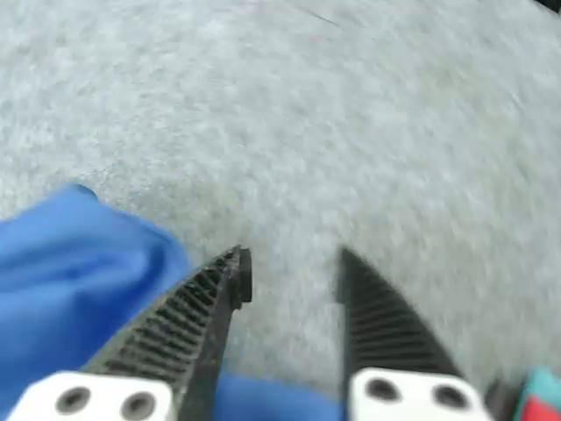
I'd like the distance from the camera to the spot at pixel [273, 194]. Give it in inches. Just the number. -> 8.6
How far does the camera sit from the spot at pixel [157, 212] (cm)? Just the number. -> 21.2
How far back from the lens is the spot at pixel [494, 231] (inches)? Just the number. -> 9.0
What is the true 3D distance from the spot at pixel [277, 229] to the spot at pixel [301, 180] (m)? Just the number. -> 0.030
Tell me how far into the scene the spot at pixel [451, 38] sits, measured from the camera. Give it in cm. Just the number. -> 23.4
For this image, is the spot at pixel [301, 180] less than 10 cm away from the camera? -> No.
